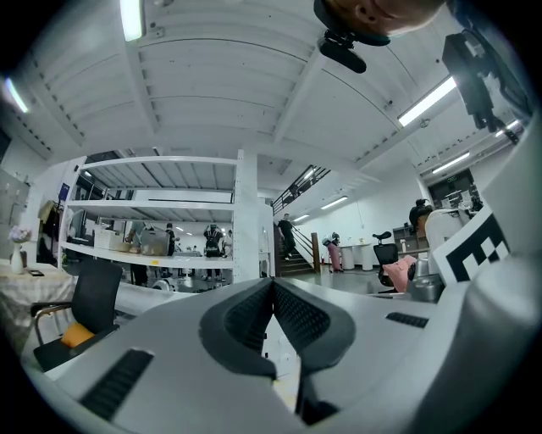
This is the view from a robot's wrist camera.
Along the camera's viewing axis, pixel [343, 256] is 344.2 cm out.
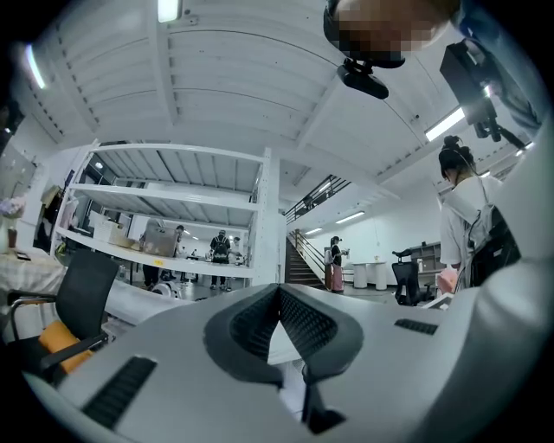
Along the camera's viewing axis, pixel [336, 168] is 193.5 cm out.
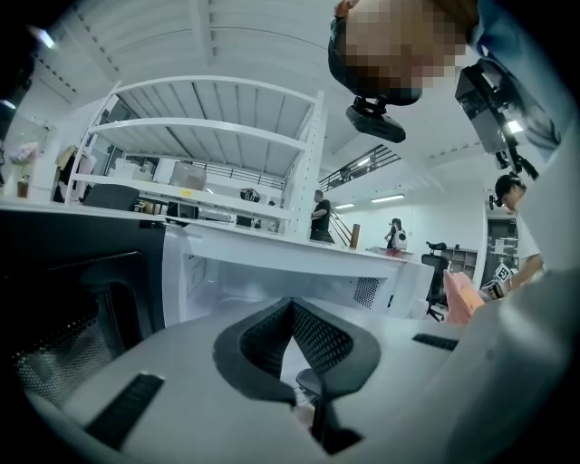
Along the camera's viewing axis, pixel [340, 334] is 6.1 cm out.
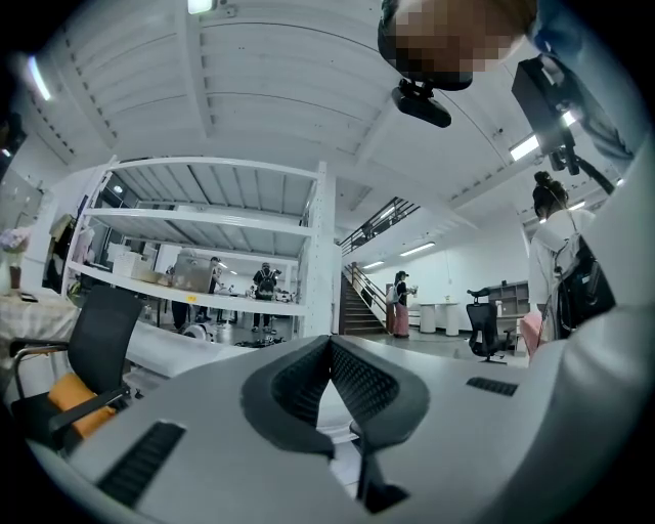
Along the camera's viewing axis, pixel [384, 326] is 345.8 cm out.
